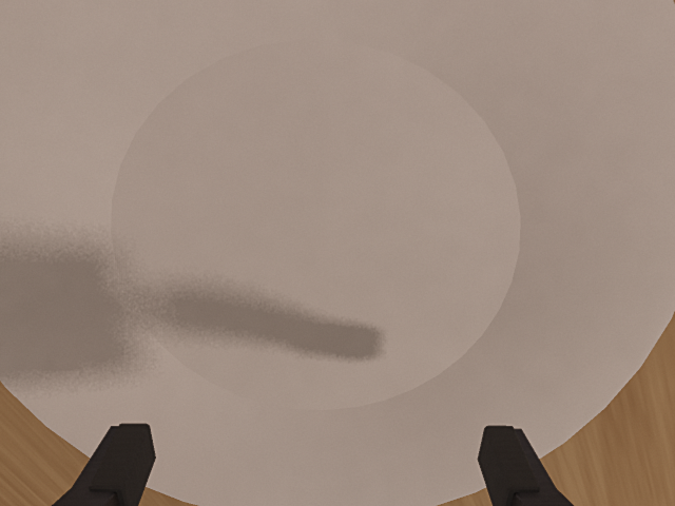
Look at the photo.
Of pixel 438,336 and pixel 124,150, the one with the larger depth is pixel 438,336.
Of the plate near 332,232 and pixel 506,49, the one with the larger depth is the plate near 332,232.
Of pixel 232,210 and pixel 275,18, the one with the larger depth is pixel 232,210.
The straight-line distance between pixel 107,256 and the plate near 332,232 is 71mm.
The segment joining pixel 132,163 and pixel 232,210 has a length of 31mm.
